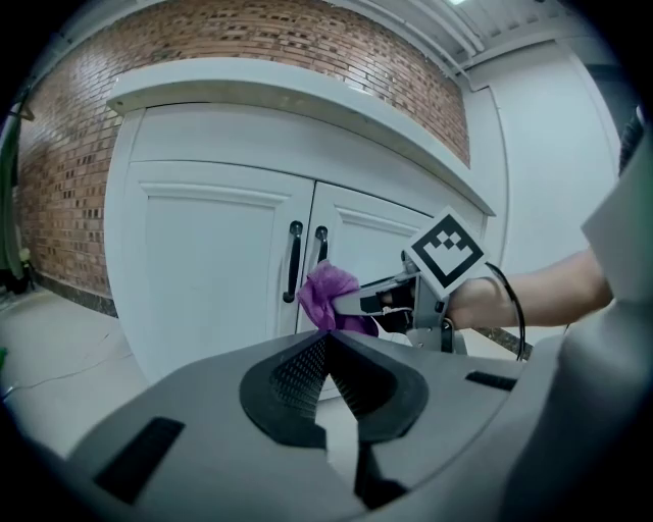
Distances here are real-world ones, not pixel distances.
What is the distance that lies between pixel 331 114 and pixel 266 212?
0.16 metres

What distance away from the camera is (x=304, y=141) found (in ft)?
0.60

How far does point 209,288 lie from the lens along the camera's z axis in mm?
189

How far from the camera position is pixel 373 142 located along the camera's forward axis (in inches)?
8.42

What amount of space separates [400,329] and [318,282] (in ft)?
0.44

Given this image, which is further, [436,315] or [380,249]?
[380,249]

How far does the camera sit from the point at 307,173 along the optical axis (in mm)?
197

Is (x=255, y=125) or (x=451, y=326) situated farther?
(x=255, y=125)

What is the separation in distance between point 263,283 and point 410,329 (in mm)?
205

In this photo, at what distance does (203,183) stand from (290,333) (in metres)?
0.26

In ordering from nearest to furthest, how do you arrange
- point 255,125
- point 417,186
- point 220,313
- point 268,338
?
1. point 255,125
2. point 220,313
3. point 268,338
4. point 417,186

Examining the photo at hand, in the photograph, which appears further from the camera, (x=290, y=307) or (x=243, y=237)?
(x=290, y=307)

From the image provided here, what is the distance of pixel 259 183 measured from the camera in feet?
0.59

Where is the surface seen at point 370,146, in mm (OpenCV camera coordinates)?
(72, -180, 214)

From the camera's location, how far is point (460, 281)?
0.11 meters

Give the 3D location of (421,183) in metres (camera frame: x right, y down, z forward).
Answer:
(0.191, -0.149, 0.263)

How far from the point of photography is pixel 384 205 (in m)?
0.24

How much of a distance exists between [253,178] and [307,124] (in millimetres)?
110

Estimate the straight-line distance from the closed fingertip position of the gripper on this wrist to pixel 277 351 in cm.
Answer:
5.1

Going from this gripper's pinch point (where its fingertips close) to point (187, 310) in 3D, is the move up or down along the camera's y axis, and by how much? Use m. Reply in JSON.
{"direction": "down", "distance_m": 0.029}

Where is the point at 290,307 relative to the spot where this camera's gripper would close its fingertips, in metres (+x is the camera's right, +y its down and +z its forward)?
(-0.065, 0.026, 0.121)

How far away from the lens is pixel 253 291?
212 mm

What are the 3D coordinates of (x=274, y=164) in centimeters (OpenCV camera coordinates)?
(-6.8, -12.2, 18.0)

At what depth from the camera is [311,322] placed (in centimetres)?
24.6

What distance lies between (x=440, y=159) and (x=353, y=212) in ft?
0.66

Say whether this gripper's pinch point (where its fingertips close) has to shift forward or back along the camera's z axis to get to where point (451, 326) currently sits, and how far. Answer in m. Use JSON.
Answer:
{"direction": "forward", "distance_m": 0.027}

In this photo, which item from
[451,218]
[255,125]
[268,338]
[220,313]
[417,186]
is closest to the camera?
[451,218]
